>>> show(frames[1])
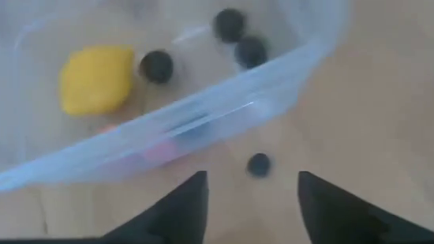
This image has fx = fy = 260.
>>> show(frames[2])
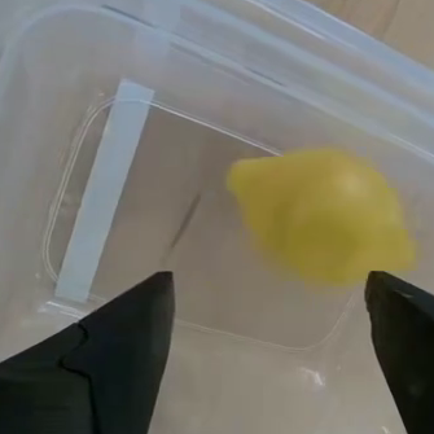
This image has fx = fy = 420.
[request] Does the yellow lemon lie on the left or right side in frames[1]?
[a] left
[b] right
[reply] a
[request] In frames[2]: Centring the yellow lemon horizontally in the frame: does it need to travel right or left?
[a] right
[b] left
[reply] b
